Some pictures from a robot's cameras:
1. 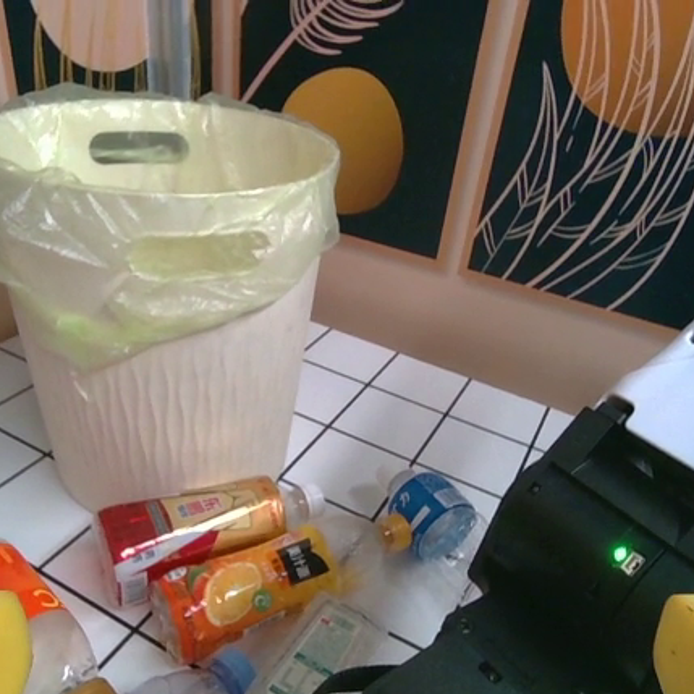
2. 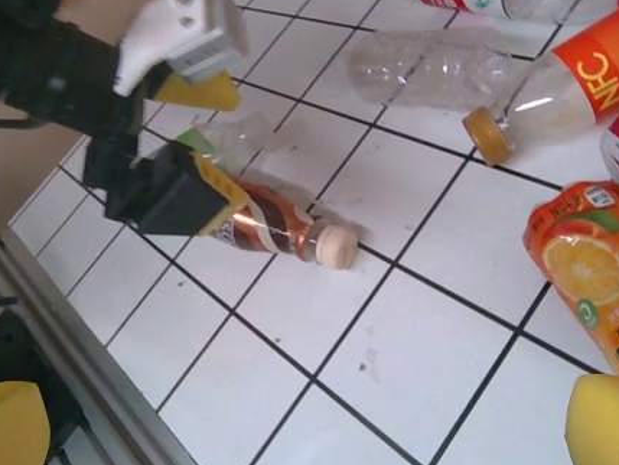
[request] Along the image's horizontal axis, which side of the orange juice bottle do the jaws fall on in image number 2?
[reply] Left
